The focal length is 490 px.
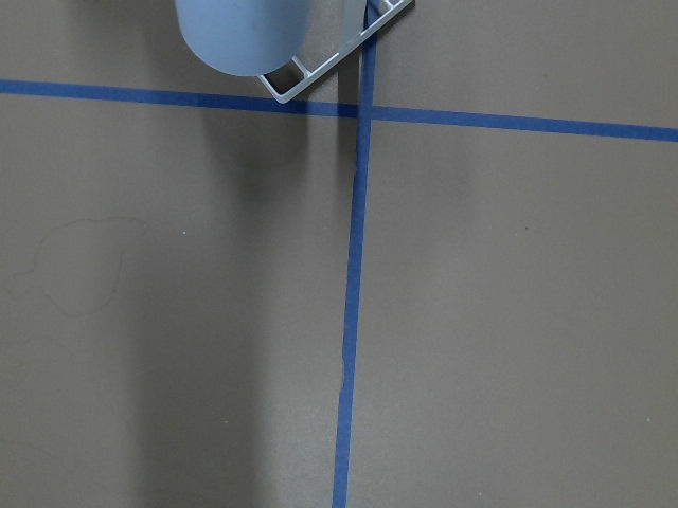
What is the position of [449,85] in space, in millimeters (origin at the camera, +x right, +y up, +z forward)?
(83, 125, 365)

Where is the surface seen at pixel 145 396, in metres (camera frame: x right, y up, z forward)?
(-0.141, -0.105, 0.356)

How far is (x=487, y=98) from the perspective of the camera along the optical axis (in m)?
0.366

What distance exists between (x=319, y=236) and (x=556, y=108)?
0.204m

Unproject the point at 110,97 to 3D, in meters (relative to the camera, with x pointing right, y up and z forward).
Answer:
(-0.166, 0.113, 0.355)

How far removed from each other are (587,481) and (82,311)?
39.6cm

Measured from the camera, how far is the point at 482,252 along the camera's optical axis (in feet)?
1.201

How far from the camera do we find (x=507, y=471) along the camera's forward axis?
367mm

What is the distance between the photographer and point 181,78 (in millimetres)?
357

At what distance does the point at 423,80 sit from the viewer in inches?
14.35

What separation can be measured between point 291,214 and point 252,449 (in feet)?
0.575

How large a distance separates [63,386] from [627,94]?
0.474 m

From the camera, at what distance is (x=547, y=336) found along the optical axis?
368mm

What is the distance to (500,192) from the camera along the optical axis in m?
0.367

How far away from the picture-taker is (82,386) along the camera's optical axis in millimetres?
354

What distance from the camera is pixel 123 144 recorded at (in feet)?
1.165

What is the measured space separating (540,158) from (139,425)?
1.173 ft

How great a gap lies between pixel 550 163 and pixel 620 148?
0.056 meters
